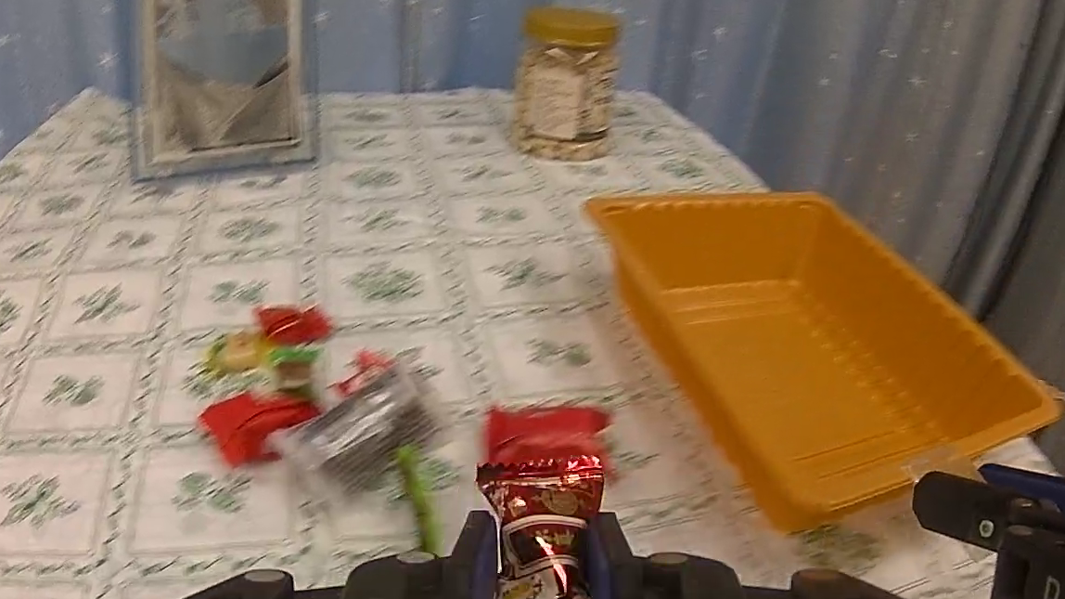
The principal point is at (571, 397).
Q1. What is the 3D position of the nut jar relative to the camera, given as x, y, z in inches with axes x right, y up, z forward?
A1. (1.0, 11.3, 23.8)

